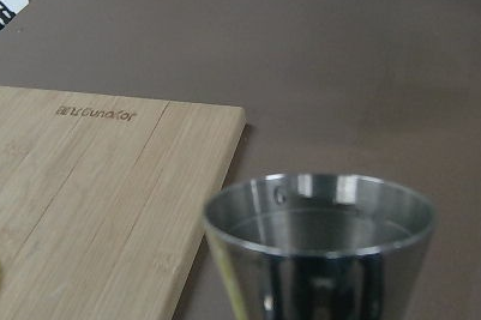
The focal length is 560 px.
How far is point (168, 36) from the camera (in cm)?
56.1
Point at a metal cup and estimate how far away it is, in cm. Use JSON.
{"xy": [318, 254], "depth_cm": 10.1}
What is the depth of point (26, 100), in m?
0.477
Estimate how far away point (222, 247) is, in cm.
11.2
